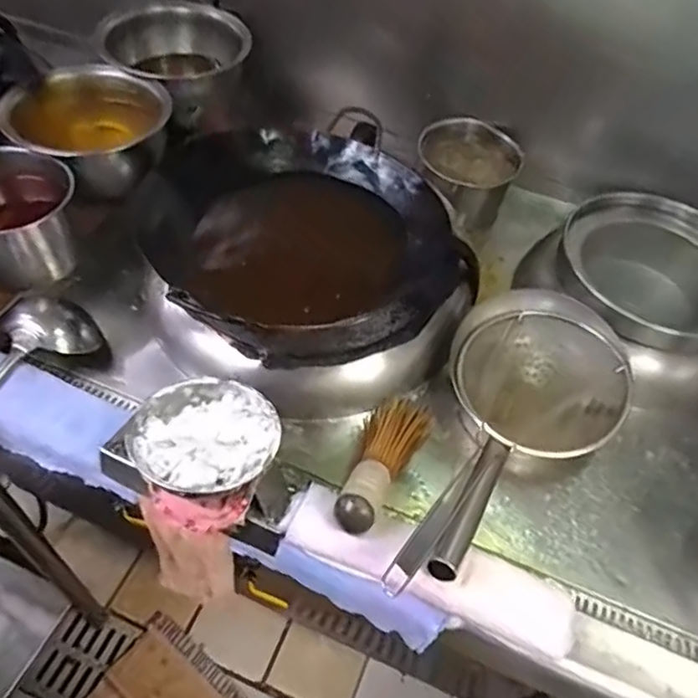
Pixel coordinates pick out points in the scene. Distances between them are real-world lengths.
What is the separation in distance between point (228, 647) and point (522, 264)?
1068 mm

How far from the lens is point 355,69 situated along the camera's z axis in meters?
1.496

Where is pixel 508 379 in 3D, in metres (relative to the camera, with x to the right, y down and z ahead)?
(0.242, 0.046, 0.870)

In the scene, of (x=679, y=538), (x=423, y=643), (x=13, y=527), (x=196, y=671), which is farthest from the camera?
(x=13, y=527)

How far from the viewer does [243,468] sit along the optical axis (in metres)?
0.664

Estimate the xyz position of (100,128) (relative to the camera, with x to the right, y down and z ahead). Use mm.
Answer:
(-463, -410, 1066)

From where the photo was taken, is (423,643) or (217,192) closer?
(423,643)

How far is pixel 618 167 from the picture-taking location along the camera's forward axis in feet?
4.587

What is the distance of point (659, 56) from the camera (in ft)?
4.138

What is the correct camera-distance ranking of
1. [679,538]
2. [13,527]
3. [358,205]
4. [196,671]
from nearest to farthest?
1. [679,538]
2. [358,205]
3. [196,671]
4. [13,527]

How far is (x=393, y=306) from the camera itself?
32.52 inches

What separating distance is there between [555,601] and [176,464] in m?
0.449

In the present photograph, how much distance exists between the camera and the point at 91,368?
34.14 inches

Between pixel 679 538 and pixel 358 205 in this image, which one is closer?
pixel 679 538

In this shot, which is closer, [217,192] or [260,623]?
[217,192]

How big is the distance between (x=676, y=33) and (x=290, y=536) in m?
1.322

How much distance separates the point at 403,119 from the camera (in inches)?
61.38

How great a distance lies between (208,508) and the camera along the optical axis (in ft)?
2.191

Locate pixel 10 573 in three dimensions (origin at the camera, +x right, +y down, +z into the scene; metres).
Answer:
(-0.697, 0.463, 1.180)

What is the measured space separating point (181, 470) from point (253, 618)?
86.2 centimetres

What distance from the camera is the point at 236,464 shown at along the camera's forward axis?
66.3 cm

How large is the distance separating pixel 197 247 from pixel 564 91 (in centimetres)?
103.4

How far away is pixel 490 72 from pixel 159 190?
1006 millimetres
